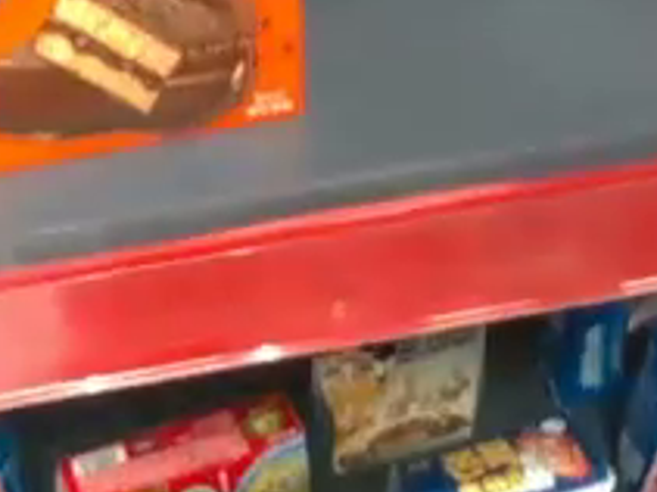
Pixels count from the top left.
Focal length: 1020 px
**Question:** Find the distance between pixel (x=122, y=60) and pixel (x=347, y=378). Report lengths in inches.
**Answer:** About 14.6 inches.

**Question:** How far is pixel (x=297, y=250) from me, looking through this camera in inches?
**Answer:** The camera is 11.3 inches from pixel (x=297, y=250).

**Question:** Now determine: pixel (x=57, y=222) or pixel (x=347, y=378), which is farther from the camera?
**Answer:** Pixel (x=347, y=378) is farther.

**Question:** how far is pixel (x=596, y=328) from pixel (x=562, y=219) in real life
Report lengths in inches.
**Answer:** Close to 15.0 inches.

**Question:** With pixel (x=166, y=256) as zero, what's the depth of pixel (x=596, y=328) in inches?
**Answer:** Looks like 15.4 inches.

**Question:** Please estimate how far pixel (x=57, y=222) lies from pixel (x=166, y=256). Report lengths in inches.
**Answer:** Looks like 1.2 inches.

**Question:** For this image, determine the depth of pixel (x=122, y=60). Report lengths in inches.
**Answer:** The depth is 11.1 inches.

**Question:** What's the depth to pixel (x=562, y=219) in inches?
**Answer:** I'd say 12.1 inches.

